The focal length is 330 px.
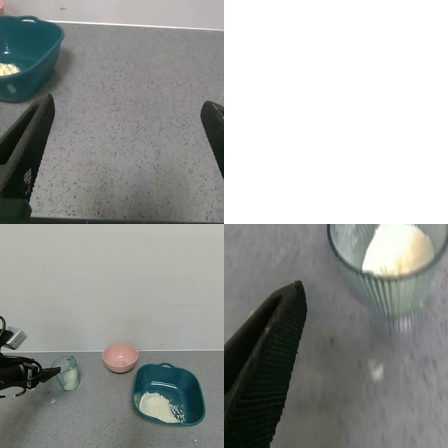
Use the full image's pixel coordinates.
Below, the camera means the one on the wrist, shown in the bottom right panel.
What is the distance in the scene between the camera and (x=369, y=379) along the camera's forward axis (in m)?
0.301

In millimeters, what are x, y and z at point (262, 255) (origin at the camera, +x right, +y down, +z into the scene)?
(-72, -82, 350)

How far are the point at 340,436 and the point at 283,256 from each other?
0.182 m

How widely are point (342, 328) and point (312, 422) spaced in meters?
0.087

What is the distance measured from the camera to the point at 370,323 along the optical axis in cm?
31.2

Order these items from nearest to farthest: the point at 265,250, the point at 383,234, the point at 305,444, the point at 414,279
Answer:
the point at 414,279 → the point at 383,234 → the point at 305,444 → the point at 265,250

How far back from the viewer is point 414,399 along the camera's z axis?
289 mm

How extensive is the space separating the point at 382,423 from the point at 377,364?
52mm

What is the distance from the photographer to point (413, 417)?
0.286 metres

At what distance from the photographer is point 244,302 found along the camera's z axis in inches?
13.43

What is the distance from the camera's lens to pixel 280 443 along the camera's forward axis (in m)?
0.303

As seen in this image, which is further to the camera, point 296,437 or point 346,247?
point 296,437

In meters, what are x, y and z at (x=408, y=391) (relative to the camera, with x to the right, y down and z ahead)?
(0.065, 0.049, 0.292)

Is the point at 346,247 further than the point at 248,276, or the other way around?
the point at 248,276

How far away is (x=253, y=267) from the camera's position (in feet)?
1.144

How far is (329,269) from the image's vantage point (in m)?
0.333

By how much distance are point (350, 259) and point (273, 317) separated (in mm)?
148
